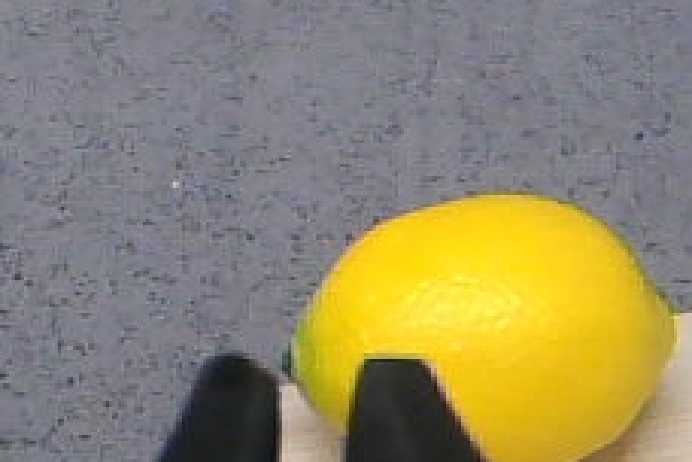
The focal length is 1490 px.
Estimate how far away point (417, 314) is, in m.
0.335
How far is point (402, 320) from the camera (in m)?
0.336
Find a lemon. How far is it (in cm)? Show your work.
Pixel: (487, 332)
Edges: (323, 280), (661, 378)
Size in the image = sqrt((661 - 323)^2 + (378 - 280)^2) = 352 px
Actual size ≈ 8.1 cm
Depth = focal length * actual size / size in the image = 1490 * 8.1 / 352 = 34.3 cm
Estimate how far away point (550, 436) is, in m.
0.336
